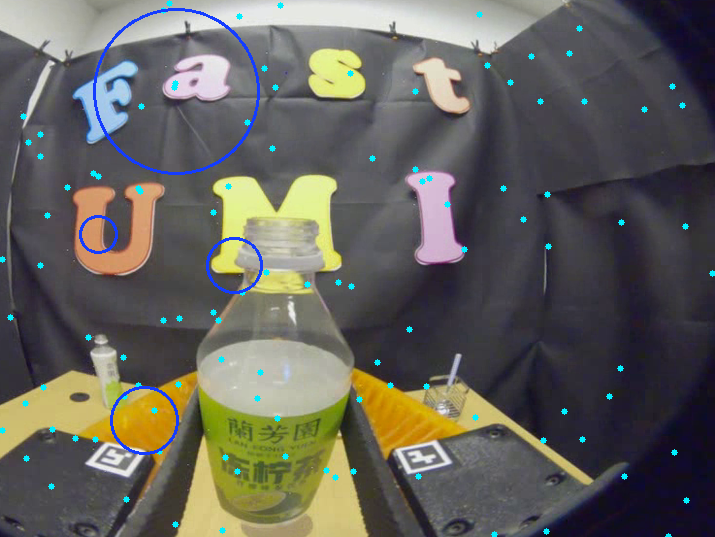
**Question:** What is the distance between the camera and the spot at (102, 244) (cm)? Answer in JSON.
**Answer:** {"result_cm": 65.4}

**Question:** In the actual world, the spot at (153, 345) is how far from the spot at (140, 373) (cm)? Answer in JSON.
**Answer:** {"result_cm": 11.9}

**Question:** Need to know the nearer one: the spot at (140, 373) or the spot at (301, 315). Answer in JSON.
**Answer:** {"result": "spot at (301, 315)"}

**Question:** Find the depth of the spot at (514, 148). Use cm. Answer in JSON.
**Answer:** {"result_cm": 93.1}

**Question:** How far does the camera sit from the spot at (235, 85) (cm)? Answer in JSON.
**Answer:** {"result_cm": 76.0}

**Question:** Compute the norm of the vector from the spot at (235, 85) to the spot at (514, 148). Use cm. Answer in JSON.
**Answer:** {"result_cm": 97.4}

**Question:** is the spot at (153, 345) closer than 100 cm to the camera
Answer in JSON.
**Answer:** {"result": true}

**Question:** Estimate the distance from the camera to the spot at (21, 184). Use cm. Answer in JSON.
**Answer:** {"result_cm": 50.8}

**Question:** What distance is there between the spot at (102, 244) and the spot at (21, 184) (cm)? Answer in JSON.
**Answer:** {"result_cm": 43.0}

